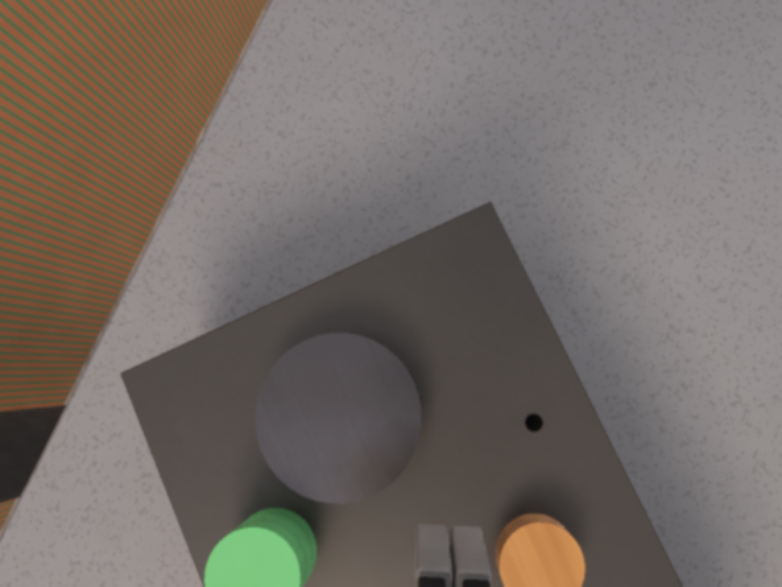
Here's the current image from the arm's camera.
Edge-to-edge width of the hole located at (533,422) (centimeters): 0.6
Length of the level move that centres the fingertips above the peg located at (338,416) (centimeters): 3.9
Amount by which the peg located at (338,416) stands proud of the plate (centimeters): 1.3
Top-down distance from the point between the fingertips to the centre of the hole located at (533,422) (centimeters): 3.6
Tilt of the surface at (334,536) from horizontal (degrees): 0
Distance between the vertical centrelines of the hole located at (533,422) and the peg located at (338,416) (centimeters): 6.0
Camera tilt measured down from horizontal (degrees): 83
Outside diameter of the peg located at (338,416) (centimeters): 5.0
